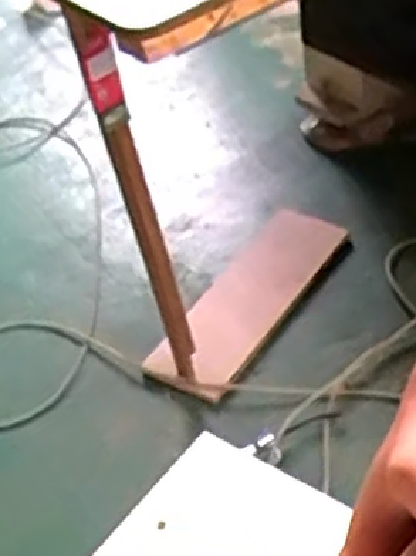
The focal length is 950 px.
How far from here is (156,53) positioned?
1.013 m

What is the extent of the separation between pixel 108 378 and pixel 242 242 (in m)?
0.373

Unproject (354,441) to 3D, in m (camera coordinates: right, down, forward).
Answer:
(0.230, 0.258, 1.474)

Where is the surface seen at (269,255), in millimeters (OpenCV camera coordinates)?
(115, -41, 1779)

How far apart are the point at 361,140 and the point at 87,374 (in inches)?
30.39

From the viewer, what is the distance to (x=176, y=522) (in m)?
0.643

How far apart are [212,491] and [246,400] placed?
0.925 metres

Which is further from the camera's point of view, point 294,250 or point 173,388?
point 294,250

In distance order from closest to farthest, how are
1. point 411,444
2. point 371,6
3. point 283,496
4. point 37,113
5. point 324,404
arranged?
point 411,444, point 283,496, point 324,404, point 371,6, point 37,113

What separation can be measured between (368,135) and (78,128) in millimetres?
638

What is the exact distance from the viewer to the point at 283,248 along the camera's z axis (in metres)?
1.789

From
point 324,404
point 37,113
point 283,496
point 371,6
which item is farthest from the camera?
point 37,113

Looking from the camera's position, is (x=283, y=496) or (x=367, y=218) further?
(x=367, y=218)

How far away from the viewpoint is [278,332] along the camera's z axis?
5.499 feet

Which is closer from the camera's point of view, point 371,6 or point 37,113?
point 371,6

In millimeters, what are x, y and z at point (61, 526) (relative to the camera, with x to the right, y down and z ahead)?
(-231, 393, 1483)

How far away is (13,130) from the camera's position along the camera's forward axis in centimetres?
214.2

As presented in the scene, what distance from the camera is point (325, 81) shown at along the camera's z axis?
6.592ft

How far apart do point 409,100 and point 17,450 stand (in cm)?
104.0

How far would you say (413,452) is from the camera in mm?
449

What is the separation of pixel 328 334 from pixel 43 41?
3.732 ft

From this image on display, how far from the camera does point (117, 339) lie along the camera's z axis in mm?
1729

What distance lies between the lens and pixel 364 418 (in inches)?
59.60
